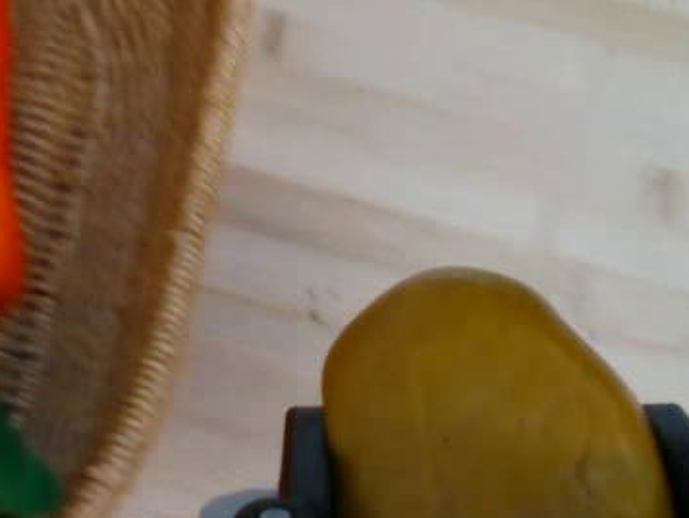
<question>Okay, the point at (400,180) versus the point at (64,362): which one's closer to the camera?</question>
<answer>the point at (64,362)</answer>
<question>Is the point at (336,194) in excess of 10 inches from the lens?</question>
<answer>yes</answer>
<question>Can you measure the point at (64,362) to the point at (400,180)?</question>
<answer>5.3 inches</answer>
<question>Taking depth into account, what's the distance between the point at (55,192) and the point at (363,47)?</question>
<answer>5.1 inches</answer>
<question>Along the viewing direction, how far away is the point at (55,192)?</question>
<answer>15.2 inches</answer>
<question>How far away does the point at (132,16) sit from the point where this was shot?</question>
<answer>16.1 inches</answer>
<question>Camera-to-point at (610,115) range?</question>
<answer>17.4 inches</answer>
